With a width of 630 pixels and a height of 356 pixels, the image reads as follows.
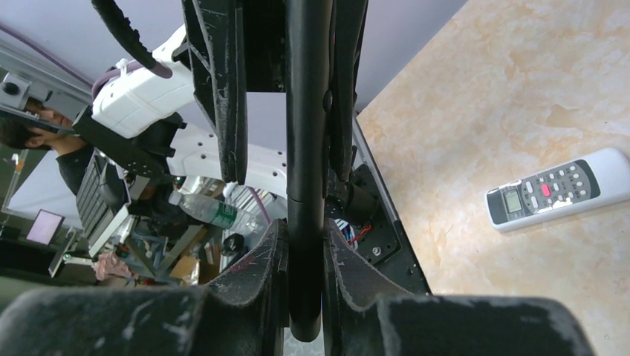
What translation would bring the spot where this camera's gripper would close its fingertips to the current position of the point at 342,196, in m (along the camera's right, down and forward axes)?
(0.044, 0.004, 0.330)

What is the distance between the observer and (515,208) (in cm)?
35.7

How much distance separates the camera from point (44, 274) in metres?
3.072

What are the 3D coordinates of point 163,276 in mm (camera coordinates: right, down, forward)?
(-1591, 1011, 3355)

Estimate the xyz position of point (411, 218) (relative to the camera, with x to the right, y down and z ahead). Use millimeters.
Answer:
(146, 58, 488)

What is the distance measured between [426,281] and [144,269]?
11.855 ft

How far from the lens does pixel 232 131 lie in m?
0.104

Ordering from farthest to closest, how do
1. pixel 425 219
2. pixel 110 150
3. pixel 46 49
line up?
pixel 46 49, pixel 425 219, pixel 110 150

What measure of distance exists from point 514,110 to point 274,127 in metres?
0.512

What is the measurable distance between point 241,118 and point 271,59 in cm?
6.7

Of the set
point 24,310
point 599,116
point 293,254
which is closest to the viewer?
point 24,310

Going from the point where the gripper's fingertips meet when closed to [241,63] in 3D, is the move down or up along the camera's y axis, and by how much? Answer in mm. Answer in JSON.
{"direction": "up", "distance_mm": 61}

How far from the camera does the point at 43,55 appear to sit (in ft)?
2.022

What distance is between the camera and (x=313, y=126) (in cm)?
9.7

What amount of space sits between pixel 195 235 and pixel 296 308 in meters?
3.267

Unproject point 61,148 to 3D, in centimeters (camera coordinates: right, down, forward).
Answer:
(-113.2, -14.0, 141.6)

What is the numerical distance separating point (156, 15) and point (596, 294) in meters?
0.744

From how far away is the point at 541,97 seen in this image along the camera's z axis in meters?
0.402

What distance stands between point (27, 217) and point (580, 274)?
4067mm

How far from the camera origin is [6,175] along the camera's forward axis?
108.70 inches

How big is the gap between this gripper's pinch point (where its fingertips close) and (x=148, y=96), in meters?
0.270

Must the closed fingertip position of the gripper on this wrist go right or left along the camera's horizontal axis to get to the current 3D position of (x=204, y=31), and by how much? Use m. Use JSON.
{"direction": "left", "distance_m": 0.035}

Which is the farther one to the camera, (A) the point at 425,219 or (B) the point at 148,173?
(A) the point at 425,219

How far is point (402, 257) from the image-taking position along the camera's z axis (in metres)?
0.470

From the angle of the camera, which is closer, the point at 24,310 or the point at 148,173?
the point at 24,310

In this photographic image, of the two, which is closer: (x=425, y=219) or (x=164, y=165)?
(x=164, y=165)

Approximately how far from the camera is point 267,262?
9.1cm
